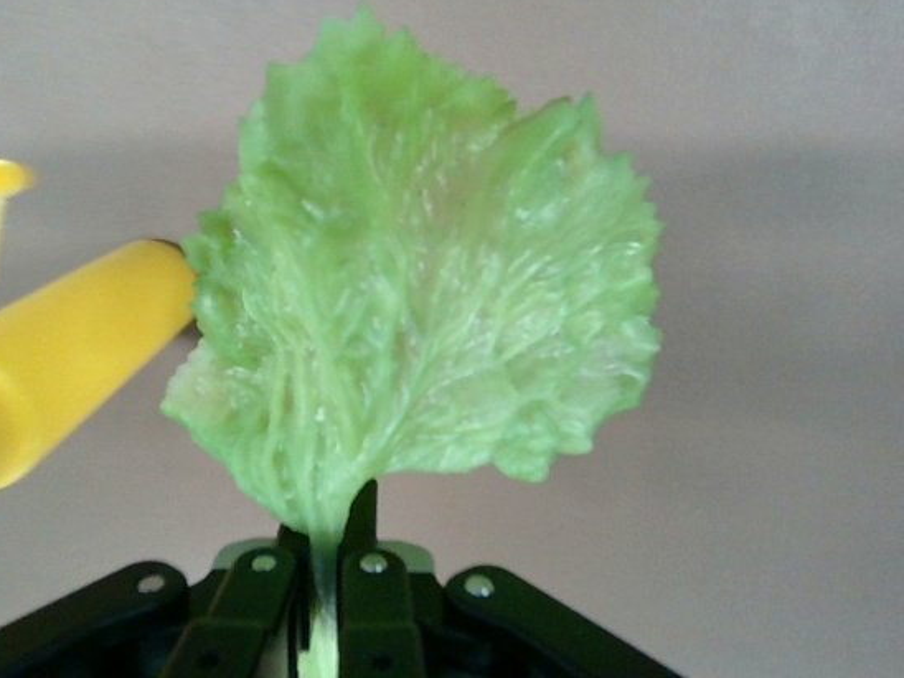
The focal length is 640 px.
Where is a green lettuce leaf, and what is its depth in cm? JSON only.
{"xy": [426, 289], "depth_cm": 13.8}
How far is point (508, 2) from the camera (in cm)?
25.0
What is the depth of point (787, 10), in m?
0.239
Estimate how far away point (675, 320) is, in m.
0.280
